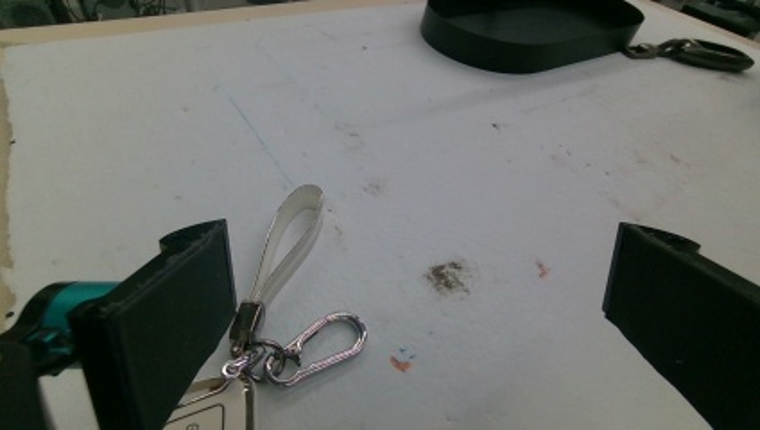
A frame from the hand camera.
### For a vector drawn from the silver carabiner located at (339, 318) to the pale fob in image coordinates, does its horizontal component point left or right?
Left

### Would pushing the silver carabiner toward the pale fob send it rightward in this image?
No

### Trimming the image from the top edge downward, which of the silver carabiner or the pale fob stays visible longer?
The pale fob

